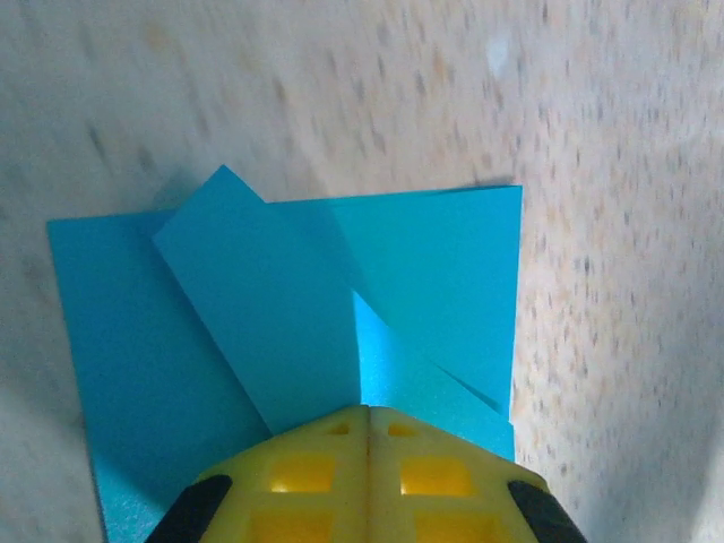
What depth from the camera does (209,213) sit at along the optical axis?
0.220 ft

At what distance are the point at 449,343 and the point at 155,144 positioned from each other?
0.243ft

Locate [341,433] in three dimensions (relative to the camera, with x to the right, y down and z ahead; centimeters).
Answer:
(-0.4, 3.0, 8.0)

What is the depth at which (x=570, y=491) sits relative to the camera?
0.16 metres

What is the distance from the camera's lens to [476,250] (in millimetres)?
103

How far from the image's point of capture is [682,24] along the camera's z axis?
0.470 ft

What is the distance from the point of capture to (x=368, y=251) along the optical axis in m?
0.09

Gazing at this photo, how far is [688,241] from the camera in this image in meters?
0.18

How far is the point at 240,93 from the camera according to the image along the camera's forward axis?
0.220 ft

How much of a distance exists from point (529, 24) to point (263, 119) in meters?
0.07

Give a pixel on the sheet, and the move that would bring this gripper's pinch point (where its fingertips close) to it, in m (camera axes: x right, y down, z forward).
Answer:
[283, 306], offset (-0.015, -0.028, -0.016)

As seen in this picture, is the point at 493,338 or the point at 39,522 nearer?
the point at 39,522

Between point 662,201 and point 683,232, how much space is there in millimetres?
29

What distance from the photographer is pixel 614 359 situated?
162 millimetres

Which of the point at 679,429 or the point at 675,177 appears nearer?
the point at 675,177

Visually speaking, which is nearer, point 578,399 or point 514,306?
point 514,306

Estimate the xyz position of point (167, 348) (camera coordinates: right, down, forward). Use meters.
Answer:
(-0.029, 0.012, 0.067)

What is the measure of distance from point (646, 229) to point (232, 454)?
6.12 inches
